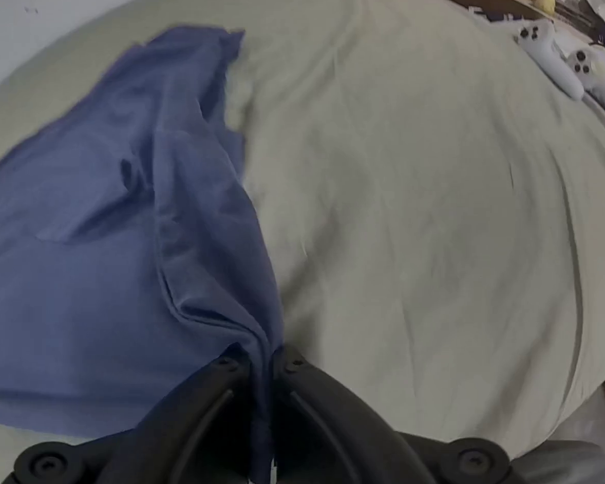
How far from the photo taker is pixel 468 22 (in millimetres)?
295

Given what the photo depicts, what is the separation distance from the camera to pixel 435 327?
135 mm

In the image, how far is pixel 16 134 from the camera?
28.1 cm

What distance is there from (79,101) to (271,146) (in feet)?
0.955

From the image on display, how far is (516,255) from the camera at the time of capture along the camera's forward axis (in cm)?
14.7

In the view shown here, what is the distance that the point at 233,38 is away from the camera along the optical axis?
277 millimetres

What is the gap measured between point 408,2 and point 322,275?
1.479 ft

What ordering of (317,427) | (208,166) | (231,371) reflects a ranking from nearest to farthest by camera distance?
(317,427), (231,371), (208,166)

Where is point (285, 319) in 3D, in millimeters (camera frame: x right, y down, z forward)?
(-8, 39, 143)

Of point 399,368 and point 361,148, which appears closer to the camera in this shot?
point 399,368

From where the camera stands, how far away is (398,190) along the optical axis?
0.174 m

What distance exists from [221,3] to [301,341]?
553 mm

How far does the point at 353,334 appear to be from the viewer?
5.41 inches

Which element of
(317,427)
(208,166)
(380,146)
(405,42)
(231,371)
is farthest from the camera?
(405,42)

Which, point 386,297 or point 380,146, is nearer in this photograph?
point 386,297

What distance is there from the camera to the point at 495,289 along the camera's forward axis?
0.140 meters

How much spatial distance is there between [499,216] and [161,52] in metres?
0.354

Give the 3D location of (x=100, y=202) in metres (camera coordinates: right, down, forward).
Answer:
(-0.142, -0.027, 0.172)

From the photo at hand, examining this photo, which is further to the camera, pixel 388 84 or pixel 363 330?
pixel 388 84

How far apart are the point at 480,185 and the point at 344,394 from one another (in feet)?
0.538

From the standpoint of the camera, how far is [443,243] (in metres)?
0.156

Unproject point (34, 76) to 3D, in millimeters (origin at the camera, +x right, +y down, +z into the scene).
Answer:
(-642, -404, 423)

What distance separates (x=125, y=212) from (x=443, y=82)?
28.7 cm
